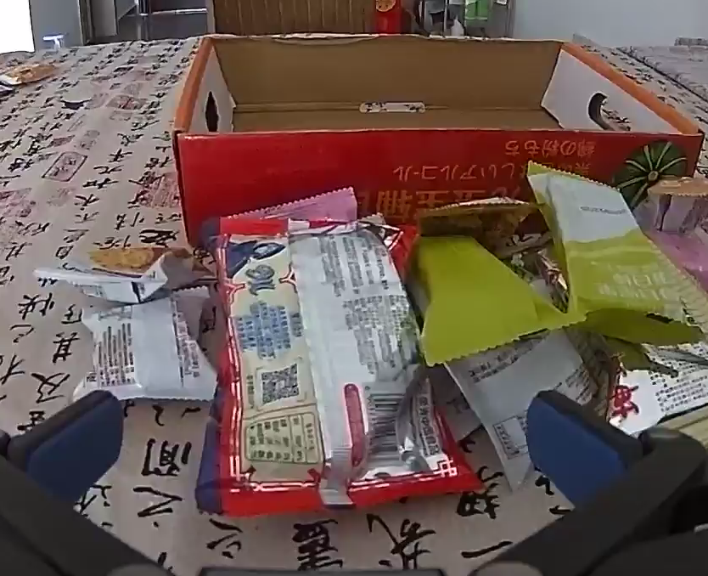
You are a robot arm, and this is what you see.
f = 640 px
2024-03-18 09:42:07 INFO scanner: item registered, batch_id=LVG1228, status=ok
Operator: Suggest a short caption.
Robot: Packets piled before a red box
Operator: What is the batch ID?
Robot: LVG1228
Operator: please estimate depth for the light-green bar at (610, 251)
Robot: Somewhere near 262 mm.
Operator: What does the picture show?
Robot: It shows a gripper facing a heap of colourful wrapped packets in front of an open red cardboard box on a patterned tablecloth.
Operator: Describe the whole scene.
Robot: A pile of snack-like packets in red, green, white and pink lies on a table covered with a cloth printed with dark characters. Behind the pile is an open, empty-looking red cardboard box with hand holes in its sides. Dark gripper fingers with blue pads reach in from the bottom corners.
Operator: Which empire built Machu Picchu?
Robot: The Inca Empire
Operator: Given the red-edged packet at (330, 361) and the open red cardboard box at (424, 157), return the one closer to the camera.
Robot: The red-edged packet is closer to the camera.
